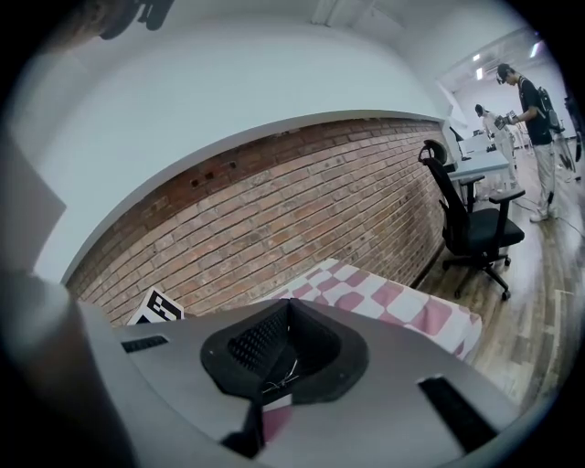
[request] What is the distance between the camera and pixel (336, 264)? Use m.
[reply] 0.594 meters
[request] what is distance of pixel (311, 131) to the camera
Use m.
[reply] 0.669 meters
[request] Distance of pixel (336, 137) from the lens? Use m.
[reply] 0.710 meters
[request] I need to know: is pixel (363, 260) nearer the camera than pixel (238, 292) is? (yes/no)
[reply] No
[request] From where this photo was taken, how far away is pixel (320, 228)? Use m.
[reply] 0.687 meters
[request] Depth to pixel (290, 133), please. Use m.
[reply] 0.640 meters
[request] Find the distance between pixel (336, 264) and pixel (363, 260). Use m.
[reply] 0.279 meters
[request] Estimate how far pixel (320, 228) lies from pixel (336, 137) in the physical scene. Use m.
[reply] 0.561 meters
